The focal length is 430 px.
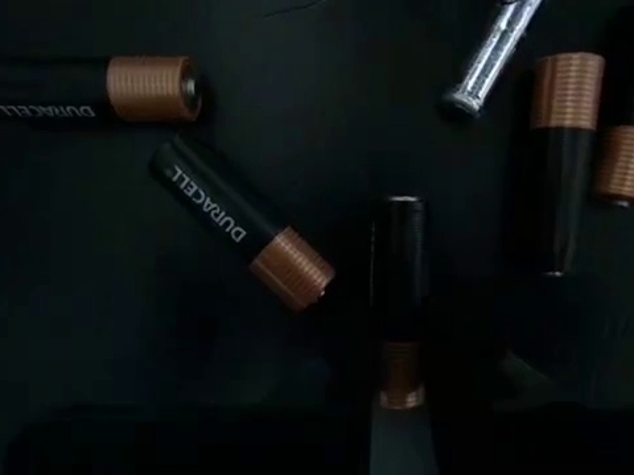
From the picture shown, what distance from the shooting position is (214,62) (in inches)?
4.15

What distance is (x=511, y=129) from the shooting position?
0.100m

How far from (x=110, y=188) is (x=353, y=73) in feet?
0.219

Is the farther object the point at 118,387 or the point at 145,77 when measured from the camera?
the point at 118,387

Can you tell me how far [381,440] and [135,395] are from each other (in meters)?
0.066

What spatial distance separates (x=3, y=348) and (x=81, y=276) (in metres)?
0.030

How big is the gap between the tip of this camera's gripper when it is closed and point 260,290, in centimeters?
3.3

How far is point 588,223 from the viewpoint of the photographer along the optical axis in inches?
3.95

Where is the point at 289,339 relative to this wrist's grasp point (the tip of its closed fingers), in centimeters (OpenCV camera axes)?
(-2.6, 0.7, 0.2)

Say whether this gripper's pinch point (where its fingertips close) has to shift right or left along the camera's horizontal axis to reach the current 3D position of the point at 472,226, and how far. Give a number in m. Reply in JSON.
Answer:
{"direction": "right", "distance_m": 0.020}

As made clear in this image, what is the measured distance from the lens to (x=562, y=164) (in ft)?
0.292

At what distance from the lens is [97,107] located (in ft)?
0.325

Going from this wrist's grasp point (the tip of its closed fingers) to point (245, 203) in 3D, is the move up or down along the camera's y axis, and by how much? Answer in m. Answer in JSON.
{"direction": "up", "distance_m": 0.026}

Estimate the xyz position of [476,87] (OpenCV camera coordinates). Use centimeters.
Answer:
(3.5, -3.3, 9.3)

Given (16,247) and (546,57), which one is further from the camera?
(16,247)

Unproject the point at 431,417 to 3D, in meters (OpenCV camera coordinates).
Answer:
(0.023, 0.036, 0.084)

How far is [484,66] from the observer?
9.3 centimetres

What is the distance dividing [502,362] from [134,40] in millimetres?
108

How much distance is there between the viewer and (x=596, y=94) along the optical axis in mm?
87

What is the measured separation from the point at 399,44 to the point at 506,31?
0.024 meters

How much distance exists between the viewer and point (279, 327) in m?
0.110

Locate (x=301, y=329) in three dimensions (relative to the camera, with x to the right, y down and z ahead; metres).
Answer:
(-0.004, 0.023, 0.110)

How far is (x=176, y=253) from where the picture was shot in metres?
0.111

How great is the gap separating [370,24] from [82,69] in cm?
6.6
